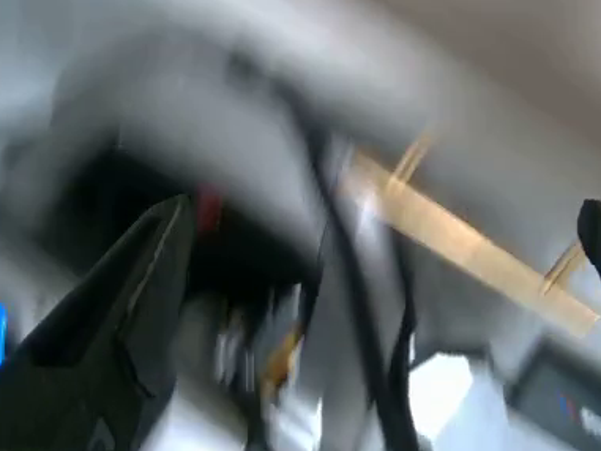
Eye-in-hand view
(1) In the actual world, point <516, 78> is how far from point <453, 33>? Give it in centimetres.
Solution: 5.0
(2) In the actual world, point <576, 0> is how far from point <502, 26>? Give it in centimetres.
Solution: 4.6
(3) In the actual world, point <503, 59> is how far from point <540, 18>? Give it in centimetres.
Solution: 3.2
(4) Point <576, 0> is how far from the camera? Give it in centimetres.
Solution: 30.0
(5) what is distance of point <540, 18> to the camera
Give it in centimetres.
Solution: 30.7
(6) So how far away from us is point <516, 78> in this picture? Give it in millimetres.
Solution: 317
